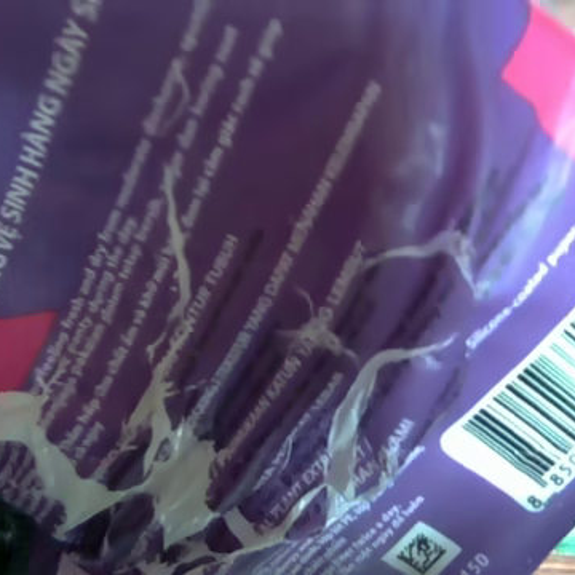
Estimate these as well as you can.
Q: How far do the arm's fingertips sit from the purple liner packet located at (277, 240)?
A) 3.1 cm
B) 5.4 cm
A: B
